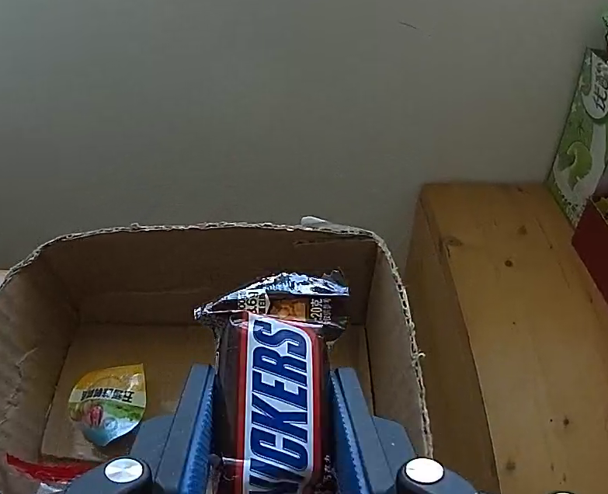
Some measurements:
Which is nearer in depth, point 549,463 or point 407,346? Point 407,346
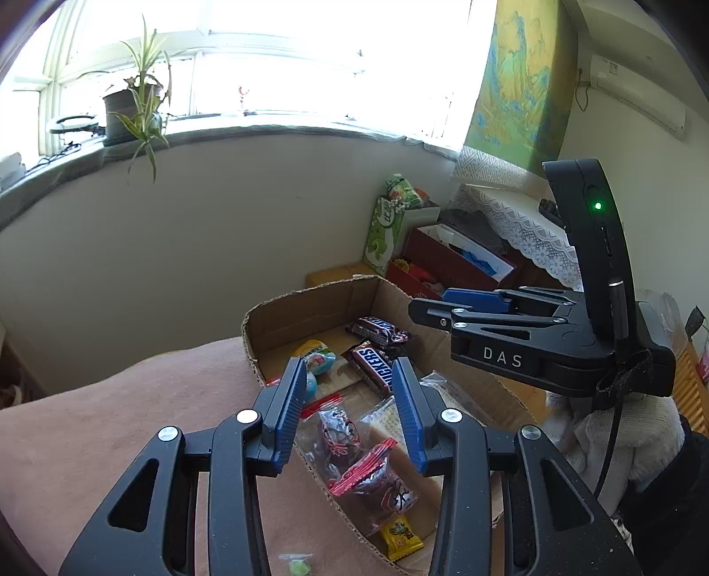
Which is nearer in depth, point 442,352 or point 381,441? Point 381,441
